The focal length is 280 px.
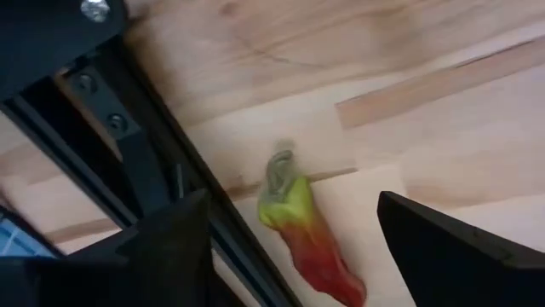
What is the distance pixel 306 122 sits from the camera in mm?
147

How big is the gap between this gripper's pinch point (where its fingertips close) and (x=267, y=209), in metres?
0.042

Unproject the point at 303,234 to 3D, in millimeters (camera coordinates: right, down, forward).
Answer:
(16, 44, 152)

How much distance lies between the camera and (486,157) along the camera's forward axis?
14.6 cm

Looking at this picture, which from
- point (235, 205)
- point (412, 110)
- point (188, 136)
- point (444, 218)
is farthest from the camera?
point (235, 205)

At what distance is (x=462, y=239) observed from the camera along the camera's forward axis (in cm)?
6.6

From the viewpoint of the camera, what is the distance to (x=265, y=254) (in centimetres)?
21.0

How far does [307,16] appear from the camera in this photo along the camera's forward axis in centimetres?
11.7

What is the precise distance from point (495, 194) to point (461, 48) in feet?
0.310

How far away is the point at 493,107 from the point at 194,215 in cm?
14.3

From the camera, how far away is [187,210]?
8.3 centimetres

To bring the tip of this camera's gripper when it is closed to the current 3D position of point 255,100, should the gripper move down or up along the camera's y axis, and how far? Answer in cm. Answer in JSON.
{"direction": "up", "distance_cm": 4.8}

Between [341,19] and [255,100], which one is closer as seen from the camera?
[341,19]

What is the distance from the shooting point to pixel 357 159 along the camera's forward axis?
0.157 m

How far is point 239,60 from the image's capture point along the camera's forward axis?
0.132m

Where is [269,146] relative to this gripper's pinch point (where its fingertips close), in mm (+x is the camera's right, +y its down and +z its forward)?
(-13, -25, 49)

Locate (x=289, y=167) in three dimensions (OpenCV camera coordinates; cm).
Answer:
(0.9, 0.7, 16.3)

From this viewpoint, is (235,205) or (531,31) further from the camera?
(235,205)

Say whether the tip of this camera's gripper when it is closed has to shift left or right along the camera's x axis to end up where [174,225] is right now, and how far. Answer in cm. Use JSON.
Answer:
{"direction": "left", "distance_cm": 3.7}

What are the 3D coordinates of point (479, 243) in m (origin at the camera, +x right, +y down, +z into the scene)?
(0.048, 0.021, 0.064)

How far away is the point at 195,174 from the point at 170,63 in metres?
0.061

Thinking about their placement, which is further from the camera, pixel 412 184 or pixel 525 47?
pixel 412 184

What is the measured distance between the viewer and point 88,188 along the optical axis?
15.6cm

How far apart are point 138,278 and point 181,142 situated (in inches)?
4.14

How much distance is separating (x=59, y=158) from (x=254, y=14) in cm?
12.6

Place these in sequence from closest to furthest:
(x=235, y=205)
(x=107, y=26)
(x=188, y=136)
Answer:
(x=107, y=26)
(x=188, y=136)
(x=235, y=205)

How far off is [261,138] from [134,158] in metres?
0.066
